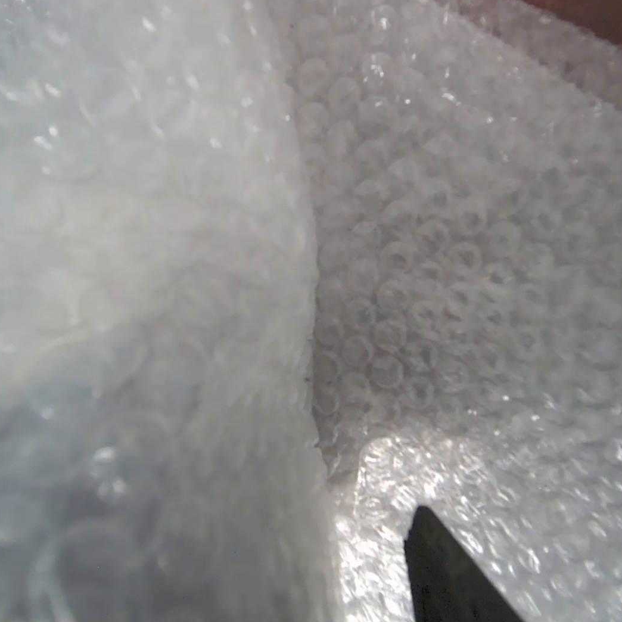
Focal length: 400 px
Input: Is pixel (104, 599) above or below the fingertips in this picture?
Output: Below.
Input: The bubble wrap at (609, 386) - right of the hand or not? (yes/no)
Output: Yes.
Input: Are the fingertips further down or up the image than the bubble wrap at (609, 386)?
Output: Down.
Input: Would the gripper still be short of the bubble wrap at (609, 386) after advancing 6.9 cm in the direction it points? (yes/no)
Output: No.
